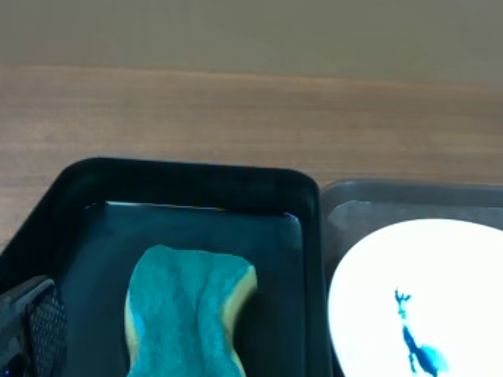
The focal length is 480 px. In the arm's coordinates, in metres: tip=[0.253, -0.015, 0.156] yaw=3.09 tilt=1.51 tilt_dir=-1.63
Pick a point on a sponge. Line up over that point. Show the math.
Sponge: at (192, 285)
Going straight down, the gripper lands: below the image
Gap right in the image ≈ -0.049 m
Gap up in the image ≈ 0.123 m
Image right, in the arm's axes = (cos(yaw), sin(yaw)) = (cos(3.09), sin(3.09)) = (-0.999, 0.052)
Image up, in the arm's axes = (-sin(yaw), cos(yaw)) = (-0.052, -0.999)
Move = gap right × image right + gap up × image up = -0.049 × (-0.999, 0.052) + 0.123 × (-0.052, -0.999) = (0.043, -0.125) m
Goal = tip + move = (0.253, -0.015) + (0.043, -0.125) = (0.296, -0.140) m
Length of the move = √(0.043² + (-0.125)²) = 0.132 m
Lined up already (within 0.02 m)? 0.132 ≥ 0.02, so no
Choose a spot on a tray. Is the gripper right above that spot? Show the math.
Tray: at (120, 206)
Going straight down, the gripper lands: below the image
Gap right in the image ≈ -0.125 m
Gap up in the image ≈ 0.221 m
Image right, in the arm's axes = (cos(yaw), sin(yaw)) = (cos(3.09), sin(3.09)) = (-0.999, 0.052)
Image up, in the arm's axes = (-sin(yaw), cos(yaw)) = (-0.052, -0.999)
Move = gap right × image right + gap up × image up = -0.125 × (-0.999, 0.052) + 0.221 × (-0.052, -0.999) = (0.113, -0.227) m
Goal = tip + move = (0.253, -0.015) + (0.113, -0.227) = (0.366, -0.242) m
Length of the move = √(0.113² + (-0.227)²) = 0.254 m
Lined up (within 0.02 m)? 0.254 ≥ 0.02, so no
